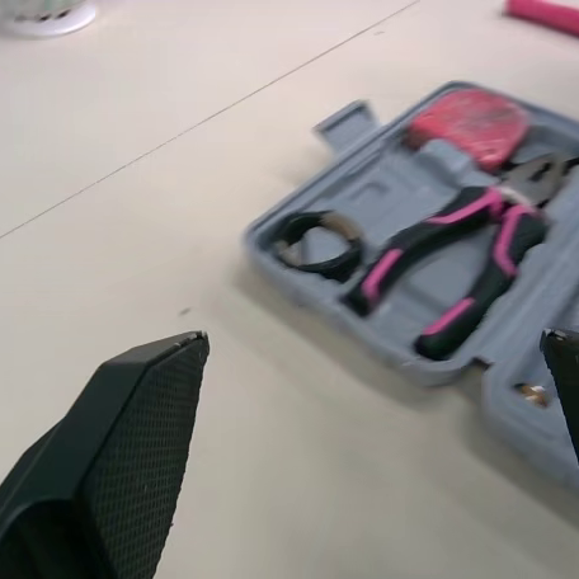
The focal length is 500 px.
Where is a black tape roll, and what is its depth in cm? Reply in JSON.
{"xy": [337, 269], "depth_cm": 23.2}
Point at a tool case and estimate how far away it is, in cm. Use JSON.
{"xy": [380, 183], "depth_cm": 28.1}
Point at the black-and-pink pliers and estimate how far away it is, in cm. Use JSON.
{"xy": [509, 203], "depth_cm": 25.7}
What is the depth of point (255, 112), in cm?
35.5
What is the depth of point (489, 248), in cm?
24.6
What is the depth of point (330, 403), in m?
0.21
